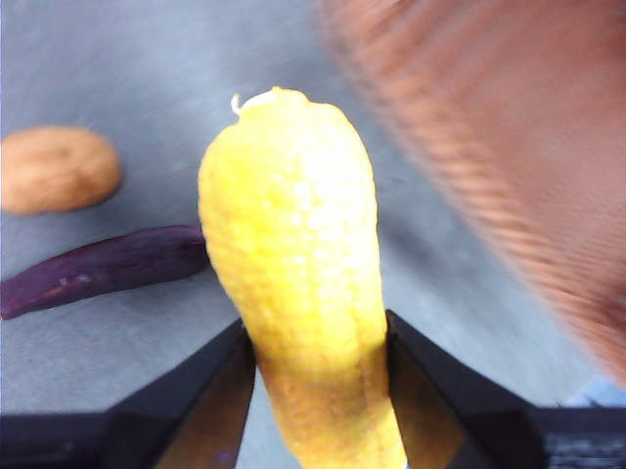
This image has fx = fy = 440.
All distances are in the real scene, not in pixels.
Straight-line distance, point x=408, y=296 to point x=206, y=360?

27.3 centimeters

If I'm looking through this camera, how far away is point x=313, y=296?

13.3 centimeters

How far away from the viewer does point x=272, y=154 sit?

12.2 centimeters

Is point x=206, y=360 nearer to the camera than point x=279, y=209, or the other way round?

point x=279, y=209

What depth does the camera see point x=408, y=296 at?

39.4 centimeters

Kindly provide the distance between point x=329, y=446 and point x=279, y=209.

8.9 centimeters

